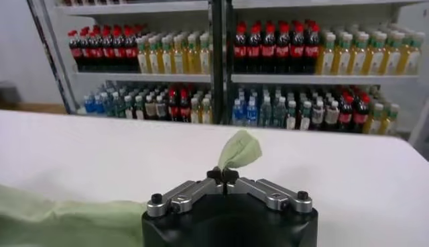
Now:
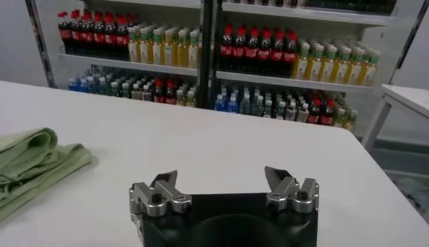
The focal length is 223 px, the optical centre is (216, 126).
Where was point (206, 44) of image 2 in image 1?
[217, 47]
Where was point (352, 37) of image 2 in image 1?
[384, 20]
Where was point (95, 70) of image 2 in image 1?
[109, 84]
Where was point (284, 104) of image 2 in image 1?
[310, 104]
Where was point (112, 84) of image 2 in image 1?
[125, 98]
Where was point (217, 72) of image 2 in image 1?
[232, 75]
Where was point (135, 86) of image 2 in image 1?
[148, 98]
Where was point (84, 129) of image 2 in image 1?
[77, 164]
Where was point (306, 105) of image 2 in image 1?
[336, 103]
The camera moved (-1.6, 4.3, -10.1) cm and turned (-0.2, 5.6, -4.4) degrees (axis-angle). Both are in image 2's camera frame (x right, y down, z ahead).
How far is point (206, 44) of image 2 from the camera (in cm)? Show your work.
Same point in image 1: (217, 47)
Lens distortion: small
Without the rotation = (217, 47) rotated by (0.2, -5.6, 4.4) degrees = (201, 45)
Disparity in x = 201 − 206 = -5 px, too small to triangulate
Estimated depth ≈ 117.1 cm
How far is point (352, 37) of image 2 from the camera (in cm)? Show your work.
Same point in image 1: (384, 20)
Lens distortion: small
Without the rotation = (384, 20) rotated by (0.2, -5.6, 4.4) degrees = (359, 38)
Disparity in x = 359 − 352 = 7 px, too small to triangulate
Estimated depth ≈ 146.5 cm
